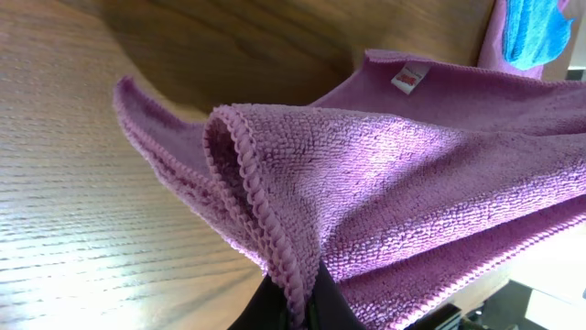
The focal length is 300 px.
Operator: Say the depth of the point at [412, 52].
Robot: 33.4 cm
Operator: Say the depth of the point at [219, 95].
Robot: 21.5 cm
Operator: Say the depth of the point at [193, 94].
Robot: 20.4 cm
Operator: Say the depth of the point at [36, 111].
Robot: 15.8 cm
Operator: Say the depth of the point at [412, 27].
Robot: 32.4 cm
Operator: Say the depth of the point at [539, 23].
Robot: 46.6 cm
